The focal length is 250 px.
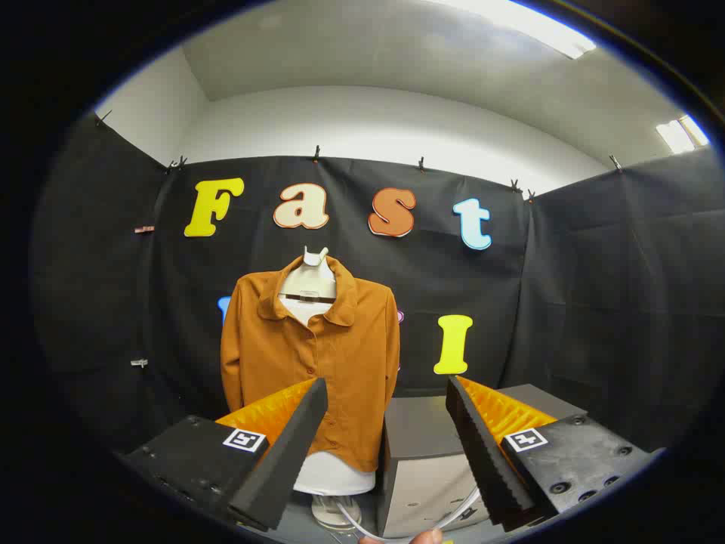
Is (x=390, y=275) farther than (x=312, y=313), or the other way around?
(x=390, y=275)

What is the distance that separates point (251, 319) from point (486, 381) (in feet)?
3.568

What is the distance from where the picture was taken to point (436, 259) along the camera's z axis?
3.381 feet

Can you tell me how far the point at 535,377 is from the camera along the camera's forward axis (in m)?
0.845

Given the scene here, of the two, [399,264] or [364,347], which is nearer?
[364,347]

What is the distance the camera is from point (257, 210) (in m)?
0.959

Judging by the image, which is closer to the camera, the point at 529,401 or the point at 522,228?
the point at 529,401

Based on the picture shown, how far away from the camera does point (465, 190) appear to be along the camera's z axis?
1.090 metres

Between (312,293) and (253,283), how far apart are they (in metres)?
0.150

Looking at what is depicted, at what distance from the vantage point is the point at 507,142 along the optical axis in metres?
1.227

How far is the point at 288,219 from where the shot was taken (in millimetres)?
968

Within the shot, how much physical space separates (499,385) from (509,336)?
0.308 m

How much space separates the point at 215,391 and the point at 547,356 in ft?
4.856

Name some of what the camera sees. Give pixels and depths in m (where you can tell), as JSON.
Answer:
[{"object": "rust-brown button-up jacket", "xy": [313, 363], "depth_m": 0.512}, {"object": "thin white cord", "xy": [455, 516]}, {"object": "grey box", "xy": [422, 453], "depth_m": 0.333}, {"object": "white mannequin torso", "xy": [309, 283], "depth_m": 0.563}]

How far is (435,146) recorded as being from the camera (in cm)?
114.5

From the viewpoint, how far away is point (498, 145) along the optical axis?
47.63 inches

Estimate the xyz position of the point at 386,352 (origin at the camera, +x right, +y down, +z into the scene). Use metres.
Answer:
(0.051, 0.211, 0.536)

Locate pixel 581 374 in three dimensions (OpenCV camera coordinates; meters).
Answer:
(0.879, 0.476, 0.615)
